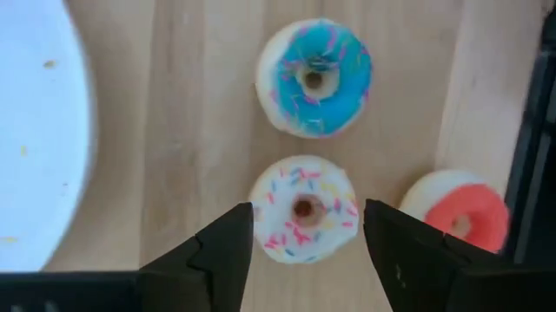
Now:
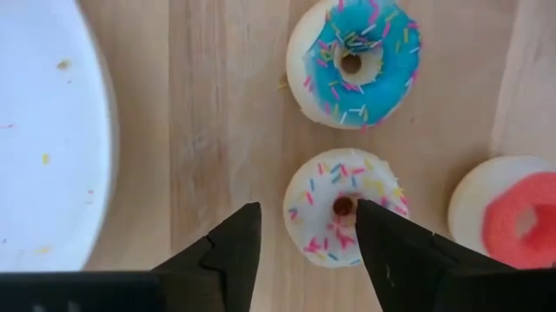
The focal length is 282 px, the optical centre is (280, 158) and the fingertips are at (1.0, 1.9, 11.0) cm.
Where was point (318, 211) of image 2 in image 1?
[278, 210]
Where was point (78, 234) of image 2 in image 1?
[49, 224]
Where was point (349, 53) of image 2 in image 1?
[312, 71]
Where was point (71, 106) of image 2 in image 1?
[54, 102]
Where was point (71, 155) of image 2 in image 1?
[49, 149]
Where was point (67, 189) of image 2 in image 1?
[41, 181]
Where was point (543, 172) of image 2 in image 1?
[476, 184]
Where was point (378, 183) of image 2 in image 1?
[333, 186]
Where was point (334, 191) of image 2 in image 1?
[293, 192]
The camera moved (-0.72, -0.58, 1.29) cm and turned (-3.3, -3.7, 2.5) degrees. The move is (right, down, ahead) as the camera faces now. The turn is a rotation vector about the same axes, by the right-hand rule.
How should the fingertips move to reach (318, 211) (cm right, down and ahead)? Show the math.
In image 1: (278, 210)
Lens distortion: small
Without the rotation = (278, 210) rotated by (3.3, 3.7, -2.5) degrees = (298, 193)
Parallax in x = 298 - 318 = -20 px
Pixels from centre = 298 - 280 = 18 px
Depth = (focal length · move right - pixels from centre · move ahead) / parallax = (282 · (-0.72) - 18 · 1.29) / (-20) = (-203.04 - 23.22) / (-20) = -226.26 / (-20) = 11.3 cm
Right of the camera = (x - centre x) · depth / focal length = (318 - 280) · 11.3 / 282 = 1.5 cm
Down from the camera = (y - centre y) · depth / focal length = (211 - 158) · 11.3 / 282 = 2.1 cm
From the fingertips = (right, down, depth) - fingertips = (1.5, 2.1, 11.3) - (1.0, 1.9, 11.0) = (0.5, 0.2, 0.3) cm
Between the fingers? yes
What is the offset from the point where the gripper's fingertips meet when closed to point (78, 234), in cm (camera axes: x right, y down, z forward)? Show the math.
In image 1: (49, 224)
Lens distortion: small
Without the rotation = (49, 224) rotated by (3.3, 3.7, -2.5) degrees = (83, 213)
Parallax in y = 213 - 234 = -21 px
Pixels from centre = 213 - 158 = 55 px
Depth = (focal length · move down - pixels from centre · move ahead) / parallax = (282 · (-0.58) - 55 · 1.29) / (-21) = (-163.56 - 70.95) / (-21) = -234.51 / (-21) = 11.2 cm
Right of the camera = (x - centre x) · depth / focal length = (78 - 280) · 11.2 / 282 = -8.0 cm
Down from the camera = (y - centre y) · depth / focal length = (234 - 158) · 11.2 / 282 = 3.0 cm
From the fingertips = (right, down, depth) - fingertips = (-8.0, 3.0, 11.2) - (1.0, 1.9, 11.0) = (-9.0, 1.1, 0.2) cm
Between the fingers? no
